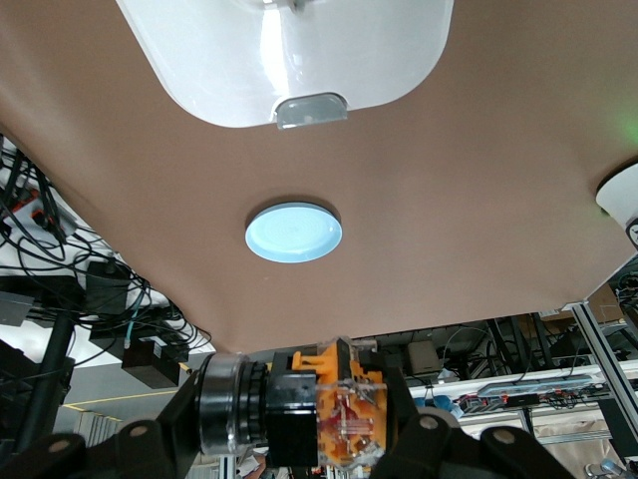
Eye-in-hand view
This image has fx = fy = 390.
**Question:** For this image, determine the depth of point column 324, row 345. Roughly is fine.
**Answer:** 15cm

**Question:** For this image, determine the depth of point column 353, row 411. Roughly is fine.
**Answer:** 13cm

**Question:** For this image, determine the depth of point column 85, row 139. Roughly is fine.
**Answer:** 54cm

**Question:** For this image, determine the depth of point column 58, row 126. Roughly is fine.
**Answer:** 51cm

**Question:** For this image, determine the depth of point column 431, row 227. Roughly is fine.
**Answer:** 80cm

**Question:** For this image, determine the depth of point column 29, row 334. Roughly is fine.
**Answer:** 98cm

